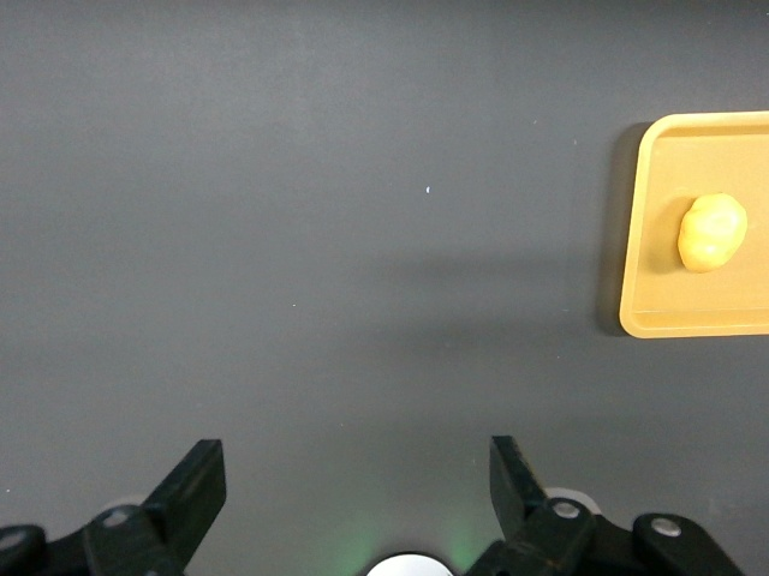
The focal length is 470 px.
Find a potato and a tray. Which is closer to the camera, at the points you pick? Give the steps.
Potato: at (711, 233), depth ~ 51.3 cm
Tray: at (655, 240), depth ~ 56.8 cm
Depths: 51.3 < 56.8
Answer: potato
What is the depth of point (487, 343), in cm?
61.3
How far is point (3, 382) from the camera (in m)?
0.622
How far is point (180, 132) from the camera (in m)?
0.532
